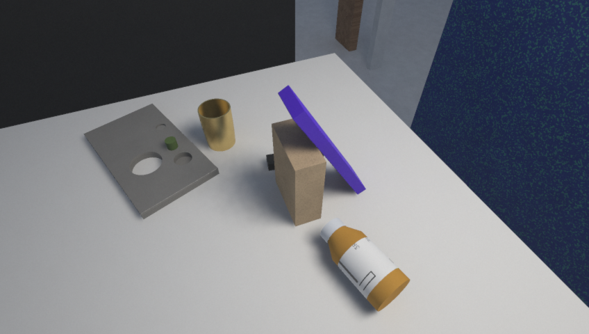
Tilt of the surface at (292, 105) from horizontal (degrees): 30°
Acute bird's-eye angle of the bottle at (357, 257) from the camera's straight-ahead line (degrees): 36°
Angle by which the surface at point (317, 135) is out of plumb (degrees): 0°
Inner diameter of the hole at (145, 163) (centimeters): 5cm
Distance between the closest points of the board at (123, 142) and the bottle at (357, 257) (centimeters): 18cm
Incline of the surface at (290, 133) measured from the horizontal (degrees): 0°
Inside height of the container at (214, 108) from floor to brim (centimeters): 6cm
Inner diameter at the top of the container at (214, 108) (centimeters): 4cm
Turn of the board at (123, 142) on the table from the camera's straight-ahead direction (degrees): 42°
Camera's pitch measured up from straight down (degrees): 42°
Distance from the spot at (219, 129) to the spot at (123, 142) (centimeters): 16cm
